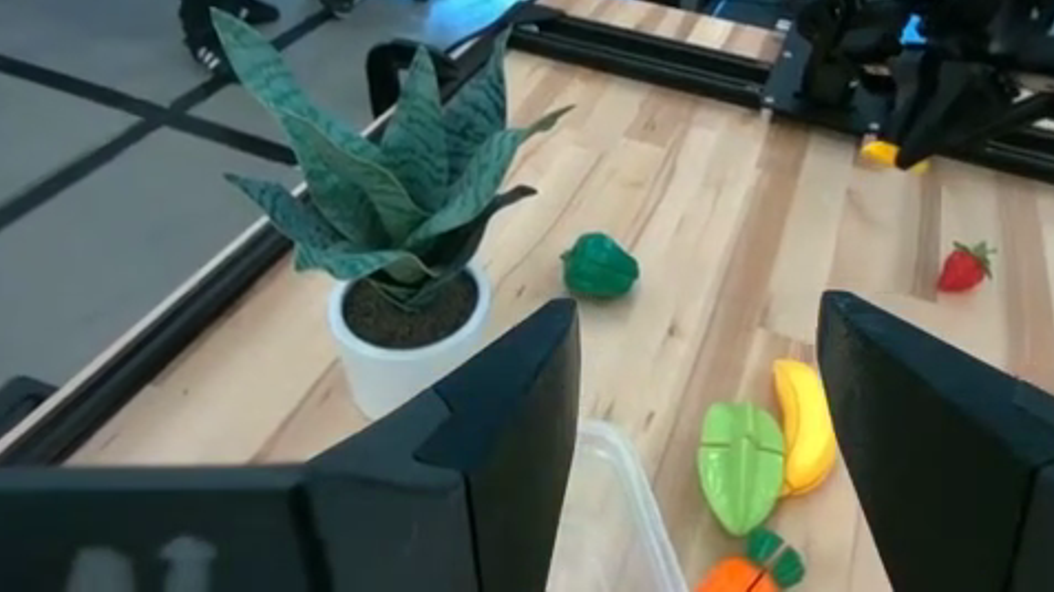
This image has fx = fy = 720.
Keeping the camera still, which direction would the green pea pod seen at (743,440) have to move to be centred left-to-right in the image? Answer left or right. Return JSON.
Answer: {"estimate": "left"}
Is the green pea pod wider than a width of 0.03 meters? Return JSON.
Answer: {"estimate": true}
